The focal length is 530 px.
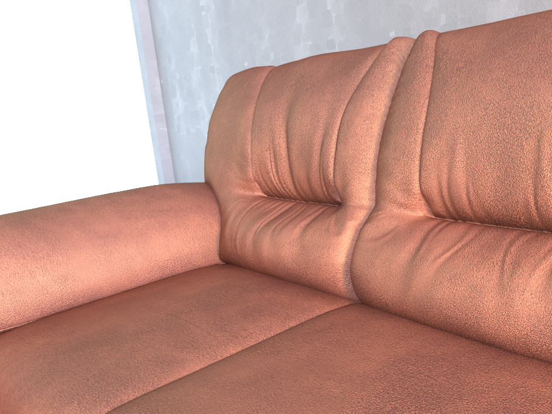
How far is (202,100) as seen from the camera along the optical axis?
3500 mm

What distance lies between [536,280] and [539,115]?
0.25m

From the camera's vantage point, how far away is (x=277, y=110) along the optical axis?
1349 mm

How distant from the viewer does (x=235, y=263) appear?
4.62ft

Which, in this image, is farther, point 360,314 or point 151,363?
point 360,314

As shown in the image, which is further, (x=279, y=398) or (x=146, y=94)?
(x=146, y=94)

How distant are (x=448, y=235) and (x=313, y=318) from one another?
0.97 feet

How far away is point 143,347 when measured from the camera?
96 cm

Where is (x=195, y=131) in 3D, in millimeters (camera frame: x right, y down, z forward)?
(-552, -519, 3651)

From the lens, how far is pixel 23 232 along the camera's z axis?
49.6 inches

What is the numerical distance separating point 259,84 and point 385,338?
0.85m

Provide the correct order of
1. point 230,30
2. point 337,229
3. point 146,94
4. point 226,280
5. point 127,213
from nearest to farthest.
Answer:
point 337,229, point 226,280, point 127,213, point 230,30, point 146,94

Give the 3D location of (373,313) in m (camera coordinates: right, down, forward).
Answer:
(0.18, 0.20, 1.00)

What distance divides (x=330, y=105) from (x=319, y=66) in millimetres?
161

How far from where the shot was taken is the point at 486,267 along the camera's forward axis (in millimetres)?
833

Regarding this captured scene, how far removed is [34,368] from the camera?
94 centimetres

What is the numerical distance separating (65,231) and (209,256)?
39 cm

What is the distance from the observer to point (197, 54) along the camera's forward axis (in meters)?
3.43

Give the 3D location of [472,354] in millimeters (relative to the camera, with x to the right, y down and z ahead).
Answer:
(296, 223, 804)

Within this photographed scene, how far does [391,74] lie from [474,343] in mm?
579

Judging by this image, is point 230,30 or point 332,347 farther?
point 230,30

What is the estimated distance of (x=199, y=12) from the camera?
10.9ft

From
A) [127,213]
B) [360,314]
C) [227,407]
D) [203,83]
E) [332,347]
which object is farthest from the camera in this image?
[203,83]
